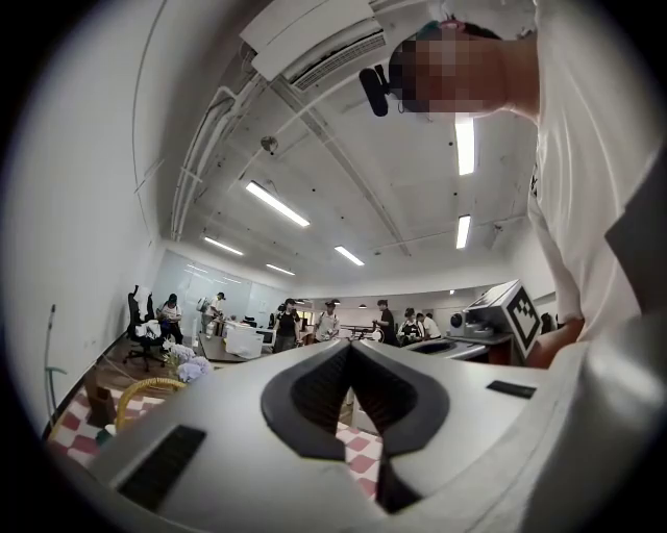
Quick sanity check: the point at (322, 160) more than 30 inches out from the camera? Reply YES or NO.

YES

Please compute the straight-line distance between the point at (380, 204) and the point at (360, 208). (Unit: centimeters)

That's roughly 39.5 centimeters.

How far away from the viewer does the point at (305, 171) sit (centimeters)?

Estimated at 221.2 centimeters.

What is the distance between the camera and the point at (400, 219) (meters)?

2.930 meters, roughly.

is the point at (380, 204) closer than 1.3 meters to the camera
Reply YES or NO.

NO

